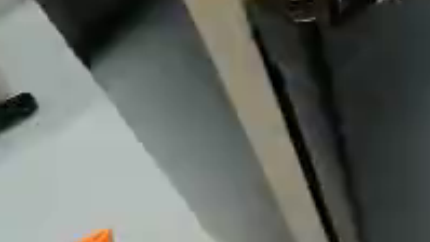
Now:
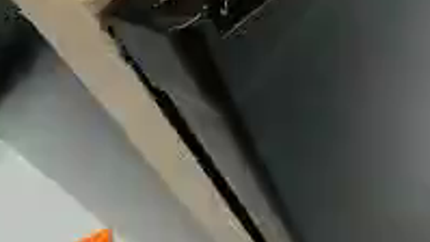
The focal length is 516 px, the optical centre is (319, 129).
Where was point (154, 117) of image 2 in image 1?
[264, 86]
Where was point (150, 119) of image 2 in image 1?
[259, 87]
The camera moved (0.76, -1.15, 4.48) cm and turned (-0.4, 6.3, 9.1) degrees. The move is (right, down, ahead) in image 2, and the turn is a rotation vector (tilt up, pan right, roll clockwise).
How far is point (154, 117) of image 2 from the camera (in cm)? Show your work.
Match in image 1: (264, 86)
Lens distortion: small
Without the rotation = (264, 86) rotated by (0.4, -6.3, -9.1) degrees = (199, 96)
Shift in x = 199 - 154 = 45 px
Pixels from centre = 199 - 319 = -120 px
Depth = (focal length * move right - pixels from centre * move ahead) / shift = (516 * 0.76 - (-120) * 4.48) / 45 = (392.16 - (-537.6)) / 45 = 929.76 / 45 = 20.7 cm
